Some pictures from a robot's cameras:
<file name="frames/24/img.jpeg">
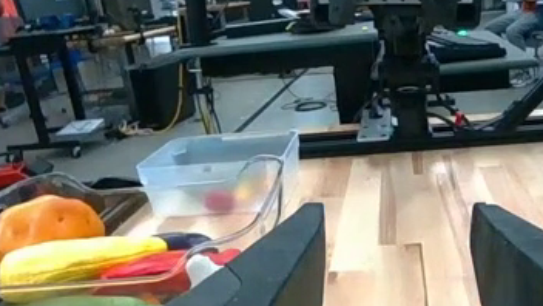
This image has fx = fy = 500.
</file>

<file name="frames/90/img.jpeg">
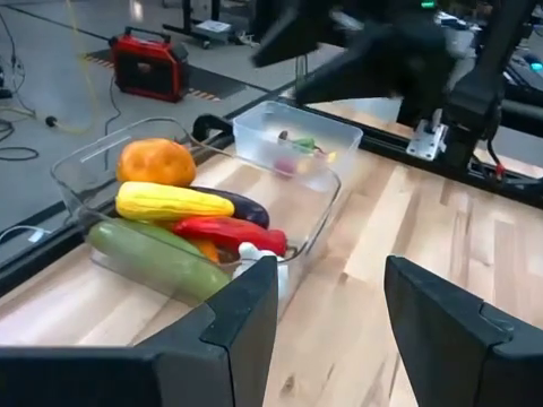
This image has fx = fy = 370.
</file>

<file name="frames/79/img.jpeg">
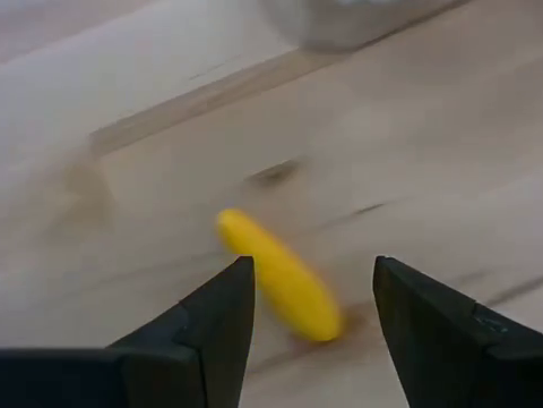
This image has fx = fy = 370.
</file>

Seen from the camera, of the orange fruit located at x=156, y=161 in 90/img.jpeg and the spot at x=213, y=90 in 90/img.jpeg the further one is the spot at x=213, y=90 in 90/img.jpeg.
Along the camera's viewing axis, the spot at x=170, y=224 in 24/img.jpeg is 0.63 metres out.
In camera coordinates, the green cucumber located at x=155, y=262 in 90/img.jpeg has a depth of 0.37 metres.
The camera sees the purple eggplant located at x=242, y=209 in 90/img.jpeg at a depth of 0.44 metres.
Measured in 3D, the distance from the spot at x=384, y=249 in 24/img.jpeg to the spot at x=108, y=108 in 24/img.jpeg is 4.82 metres.
